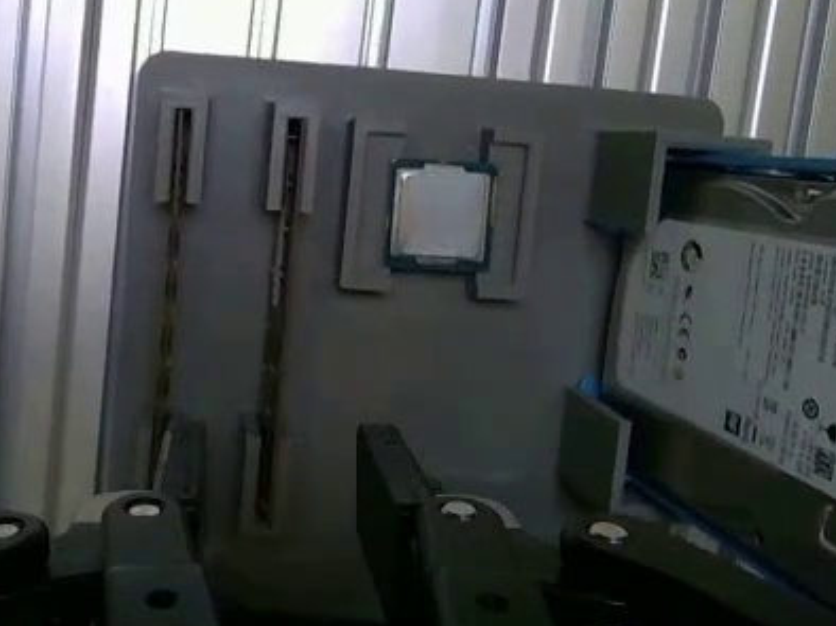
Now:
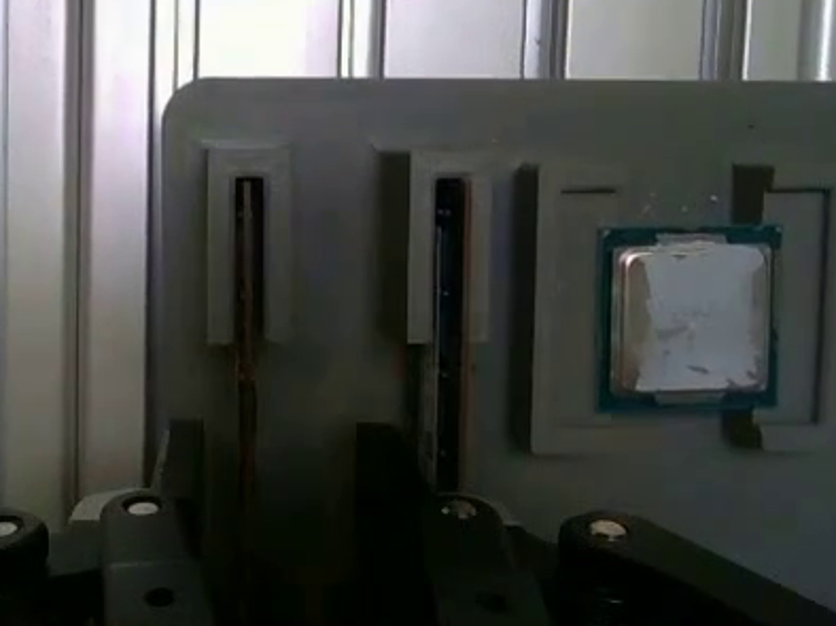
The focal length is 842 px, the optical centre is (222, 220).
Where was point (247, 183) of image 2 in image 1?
[181, 111]
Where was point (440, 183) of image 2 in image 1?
[291, 120]
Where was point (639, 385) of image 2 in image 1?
[406, 250]
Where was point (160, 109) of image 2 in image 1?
[137, 69]
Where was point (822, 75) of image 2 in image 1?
[541, 78]
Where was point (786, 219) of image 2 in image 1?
[502, 161]
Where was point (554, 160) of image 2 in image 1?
[365, 114]
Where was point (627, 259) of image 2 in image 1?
[404, 176]
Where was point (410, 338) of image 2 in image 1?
[268, 206]
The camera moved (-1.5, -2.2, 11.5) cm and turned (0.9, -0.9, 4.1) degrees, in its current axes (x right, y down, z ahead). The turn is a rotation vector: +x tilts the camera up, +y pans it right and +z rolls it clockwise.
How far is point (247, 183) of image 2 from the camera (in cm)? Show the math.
Match in image 1: (181, 111)
Lens distortion: small
Without the rotation = (181, 111) rotated by (-0.9, 0.9, -4.1) degrees = (187, 127)
Shift in x = 187 - 247 = -60 px
Pixels from centre = 187 - 222 = -35 px
Depth = (focal length * move right - pixels from centre * move ahead) / shift = (842 * (-1.5) - (-35) * 11.5) / (-60) = (-1263 - (-402.5)) / (-60) = -860.5 / (-60) = 14.3 cm
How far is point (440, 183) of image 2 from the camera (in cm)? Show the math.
Match in image 1: (291, 120)
Lens distortion: small
Without the rotation = (291, 120) rotated by (-0.9, 0.9, -4.1) degrees = (297, 128)
Shift in x = 297 - 440 = -143 px
Pixels from centre = 297 - 222 = 75 px
Depth = (focal length * move right - pixels from centre * move ahead) / shift = (842 * (-1.5) - 75 * 11.5) / (-143) = (-1263 - 862.5) / (-143) = -2125.5 / (-143) = 14.9 cm
